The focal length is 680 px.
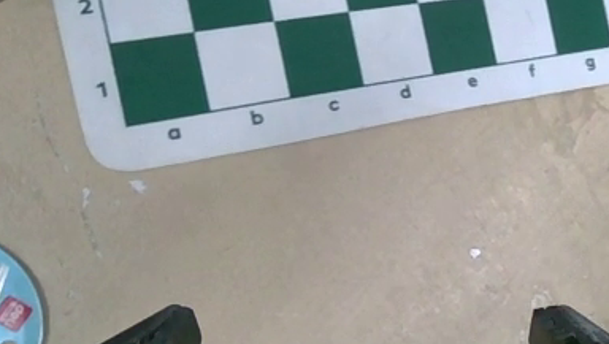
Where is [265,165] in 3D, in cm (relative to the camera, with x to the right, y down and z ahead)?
(-1.7, -0.3, 32.5)

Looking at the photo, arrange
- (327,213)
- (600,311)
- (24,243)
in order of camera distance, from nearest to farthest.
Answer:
(24,243) < (327,213) < (600,311)

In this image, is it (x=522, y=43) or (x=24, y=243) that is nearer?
(x=24, y=243)

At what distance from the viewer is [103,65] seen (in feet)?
1.038

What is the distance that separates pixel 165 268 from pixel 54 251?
0.046 metres

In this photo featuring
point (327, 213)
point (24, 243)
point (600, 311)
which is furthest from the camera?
point (600, 311)

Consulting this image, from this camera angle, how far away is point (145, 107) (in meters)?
0.318

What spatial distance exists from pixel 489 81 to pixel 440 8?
0.045 m

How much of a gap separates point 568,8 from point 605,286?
154mm

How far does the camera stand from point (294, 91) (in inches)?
13.00

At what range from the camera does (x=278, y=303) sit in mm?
320

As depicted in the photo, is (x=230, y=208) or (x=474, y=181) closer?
(x=230, y=208)

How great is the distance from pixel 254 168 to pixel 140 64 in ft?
0.222

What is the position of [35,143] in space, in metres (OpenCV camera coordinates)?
(-0.112, -0.012, 0.309)

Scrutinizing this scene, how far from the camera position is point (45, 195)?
307mm

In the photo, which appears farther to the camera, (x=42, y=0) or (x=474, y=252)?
(x=474, y=252)

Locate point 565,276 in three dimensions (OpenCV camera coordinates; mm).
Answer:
(140, 56, 348)

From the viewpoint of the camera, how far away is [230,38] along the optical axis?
1.074ft

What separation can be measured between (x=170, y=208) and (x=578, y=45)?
0.231 metres

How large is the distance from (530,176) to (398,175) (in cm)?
7.4

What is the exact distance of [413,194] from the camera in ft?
1.103

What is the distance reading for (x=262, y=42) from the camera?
12.98 inches

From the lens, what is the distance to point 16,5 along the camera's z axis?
313 millimetres
